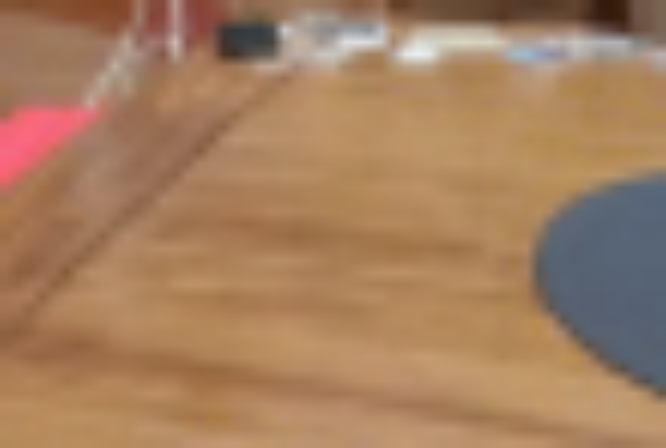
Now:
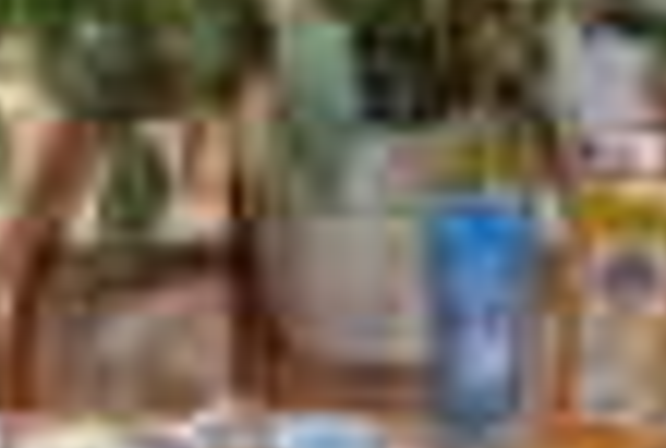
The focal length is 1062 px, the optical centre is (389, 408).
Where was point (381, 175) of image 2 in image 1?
out of view
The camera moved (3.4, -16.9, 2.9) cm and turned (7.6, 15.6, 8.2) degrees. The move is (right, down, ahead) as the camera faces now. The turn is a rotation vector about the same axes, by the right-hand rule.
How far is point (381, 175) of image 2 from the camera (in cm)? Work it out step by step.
Same point in image 1: out of view, so can't triangulate
Depth by eye ~ 101.1 cm
